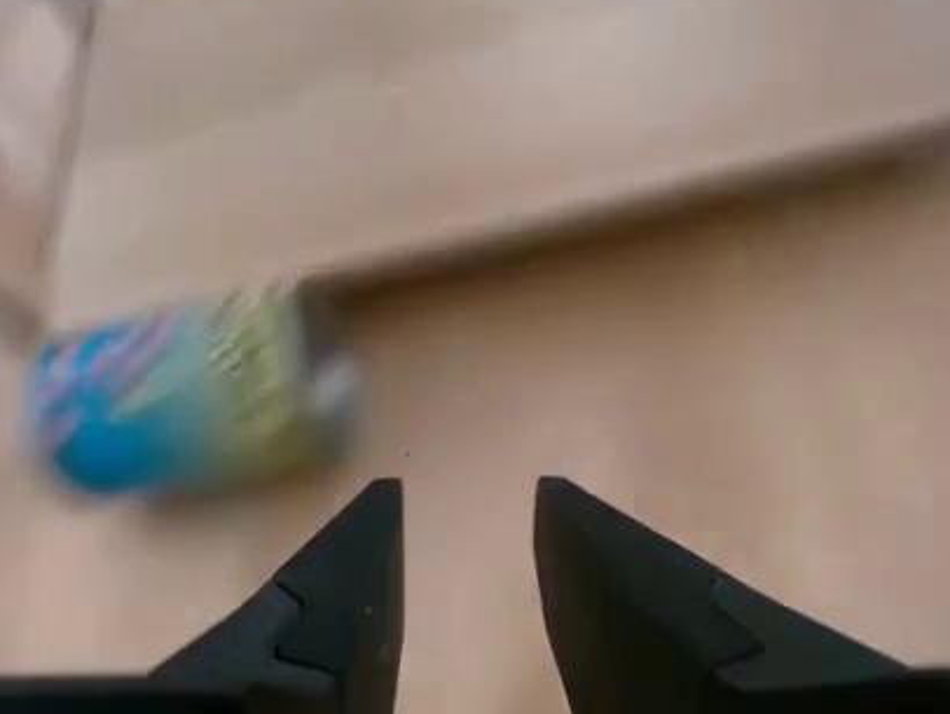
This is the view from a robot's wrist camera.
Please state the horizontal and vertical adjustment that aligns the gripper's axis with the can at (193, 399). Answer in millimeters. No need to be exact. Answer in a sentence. You'd move 83 millimetres left and 34 millimetres down.
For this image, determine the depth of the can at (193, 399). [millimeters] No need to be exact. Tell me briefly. Around 252 millimetres.
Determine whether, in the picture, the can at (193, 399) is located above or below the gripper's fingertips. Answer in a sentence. The can at (193, 399) appears above the gripper's fingertips in the picture.
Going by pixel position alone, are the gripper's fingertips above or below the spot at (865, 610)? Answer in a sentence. The gripper's fingertips appear above the spot at (865, 610) in the photo.
